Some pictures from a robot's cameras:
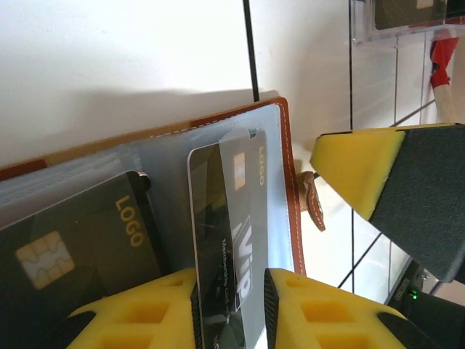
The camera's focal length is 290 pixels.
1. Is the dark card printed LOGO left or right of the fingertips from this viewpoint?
Left.
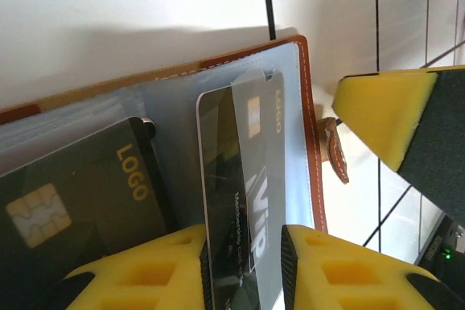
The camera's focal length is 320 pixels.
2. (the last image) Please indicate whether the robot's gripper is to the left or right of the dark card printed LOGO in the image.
Right.
